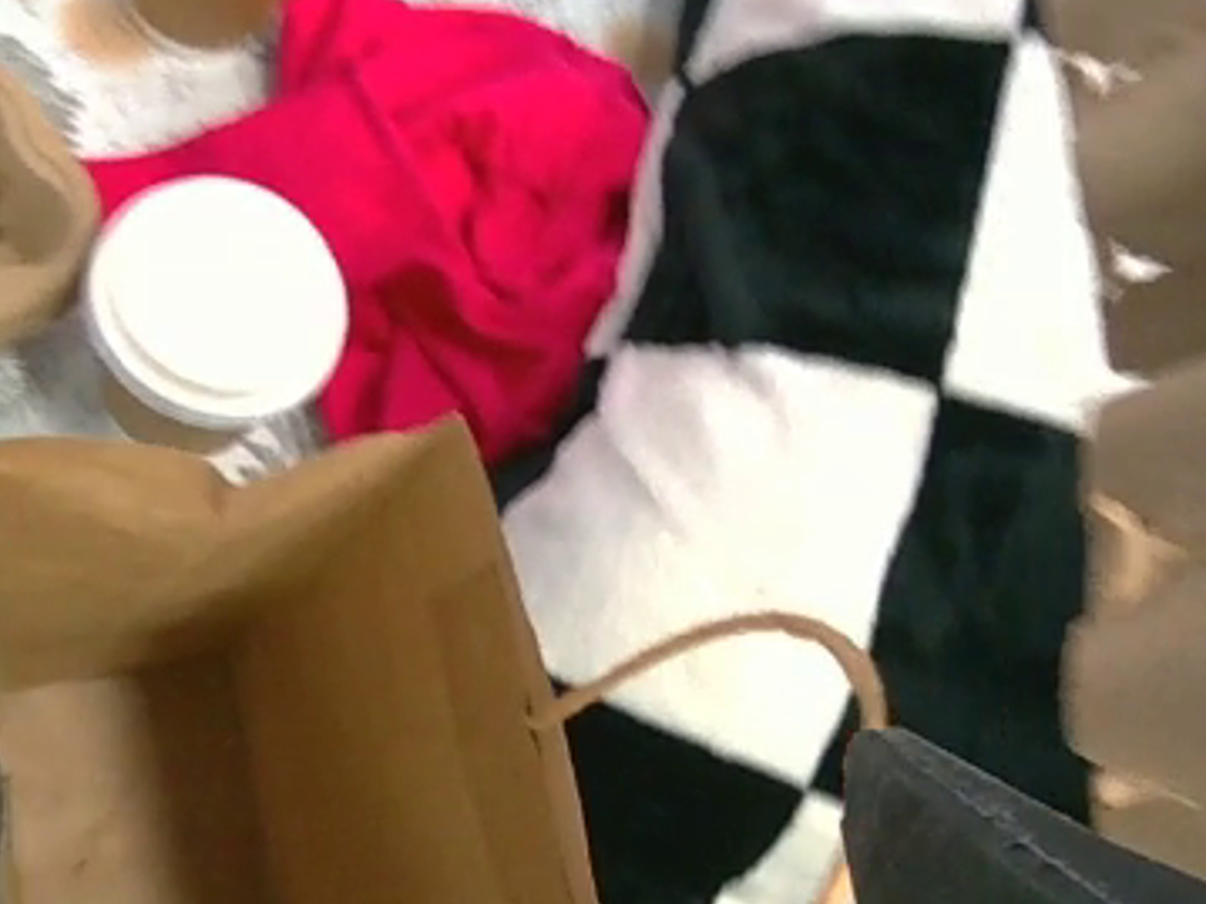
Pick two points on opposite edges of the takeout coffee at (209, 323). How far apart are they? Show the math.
Real size ≈ 8.9 cm
Edge pixels: (85, 296), (341, 353)
Size in pixels = √((341 - 85)² + (353 - 296)²) = 262 px
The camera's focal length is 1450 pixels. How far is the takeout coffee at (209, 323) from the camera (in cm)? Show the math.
Distance from the camera = focal length · real size / size in pixels = 1450 · 8.9 / 262 = 49.3 cm
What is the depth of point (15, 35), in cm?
60.8
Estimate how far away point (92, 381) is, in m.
0.579
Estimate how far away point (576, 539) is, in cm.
51.1
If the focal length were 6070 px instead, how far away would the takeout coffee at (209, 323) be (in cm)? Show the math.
Distance from the camera = focal length · real size / size in pixels = 6070 · 8.9 / 262 = 206.2 cm
